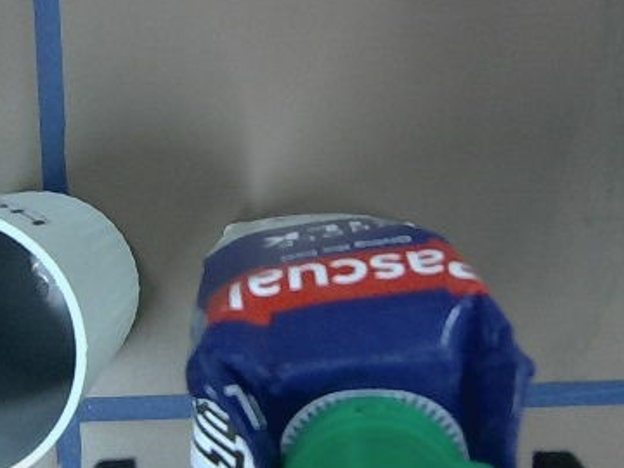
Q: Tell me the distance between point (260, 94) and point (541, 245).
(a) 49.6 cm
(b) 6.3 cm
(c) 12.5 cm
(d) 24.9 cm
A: c
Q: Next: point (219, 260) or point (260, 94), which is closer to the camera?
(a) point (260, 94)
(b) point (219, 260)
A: b
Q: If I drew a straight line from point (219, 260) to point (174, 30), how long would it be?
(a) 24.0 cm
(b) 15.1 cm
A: b
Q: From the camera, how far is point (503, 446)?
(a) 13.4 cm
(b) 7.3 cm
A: a
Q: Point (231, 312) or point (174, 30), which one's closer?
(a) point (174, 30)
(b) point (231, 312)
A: b
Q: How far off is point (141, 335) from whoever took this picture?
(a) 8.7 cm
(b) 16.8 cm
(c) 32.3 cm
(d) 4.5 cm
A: c
